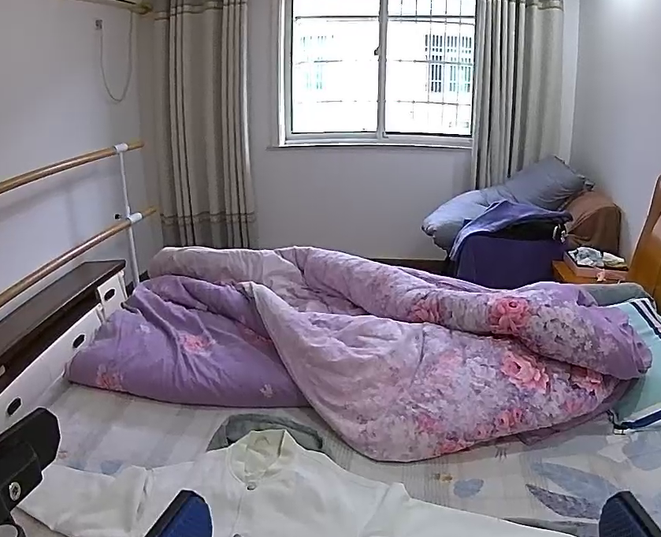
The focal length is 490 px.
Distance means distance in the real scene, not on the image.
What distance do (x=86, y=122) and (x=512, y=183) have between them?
272.7cm

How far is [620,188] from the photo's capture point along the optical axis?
222.7 centimetres

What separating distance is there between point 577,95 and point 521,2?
29.63 inches

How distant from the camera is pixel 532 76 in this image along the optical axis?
9.579 ft

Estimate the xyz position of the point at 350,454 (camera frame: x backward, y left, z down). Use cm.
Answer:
(-103.0, -3.9, 41.2)

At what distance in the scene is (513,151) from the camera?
3.102 m

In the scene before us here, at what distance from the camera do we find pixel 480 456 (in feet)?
3.259

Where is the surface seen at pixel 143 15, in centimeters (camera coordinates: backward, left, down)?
(-315.7, 145.5, -196.4)

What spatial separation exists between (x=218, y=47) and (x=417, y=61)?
1399 millimetres

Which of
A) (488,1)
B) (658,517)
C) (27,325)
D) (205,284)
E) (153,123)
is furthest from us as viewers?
(153,123)

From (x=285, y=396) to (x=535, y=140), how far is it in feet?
8.798

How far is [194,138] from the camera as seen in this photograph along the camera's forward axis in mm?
3402

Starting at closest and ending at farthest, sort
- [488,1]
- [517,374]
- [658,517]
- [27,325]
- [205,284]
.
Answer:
[658,517] < [517,374] < [205,284] < [27,325] < [488,1]

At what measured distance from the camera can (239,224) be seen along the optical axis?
139.09 inches

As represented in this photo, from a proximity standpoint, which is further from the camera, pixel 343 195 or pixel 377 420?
pixel 343 195

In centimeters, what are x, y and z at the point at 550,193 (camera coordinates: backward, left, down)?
(-251.7, -120.4, -45.8)

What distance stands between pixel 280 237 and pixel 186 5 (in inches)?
75.44

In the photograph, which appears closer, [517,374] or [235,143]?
[517,374]

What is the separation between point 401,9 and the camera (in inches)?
123.93

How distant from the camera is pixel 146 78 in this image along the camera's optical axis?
3311 mm

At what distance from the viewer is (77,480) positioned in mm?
918

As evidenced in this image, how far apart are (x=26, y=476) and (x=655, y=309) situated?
1813 mm
